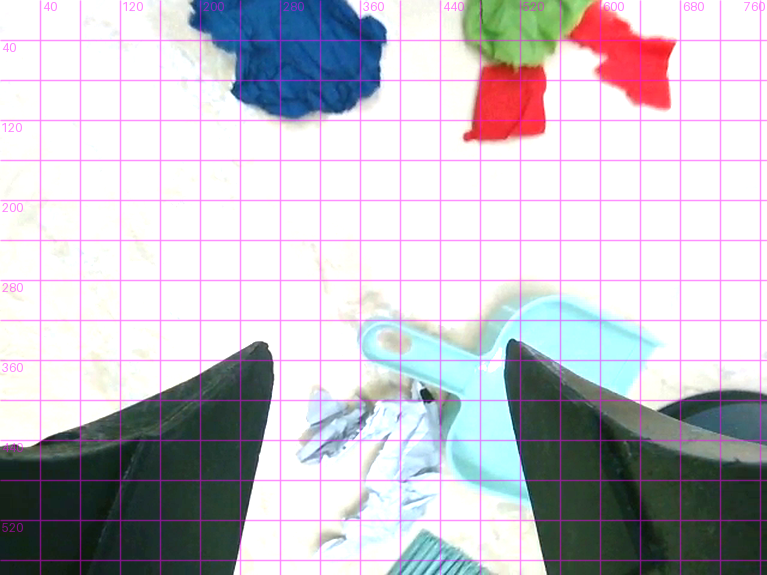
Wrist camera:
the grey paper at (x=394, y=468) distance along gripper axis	3.3 centimeters
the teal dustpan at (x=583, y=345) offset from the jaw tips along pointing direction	9.8 centimeters
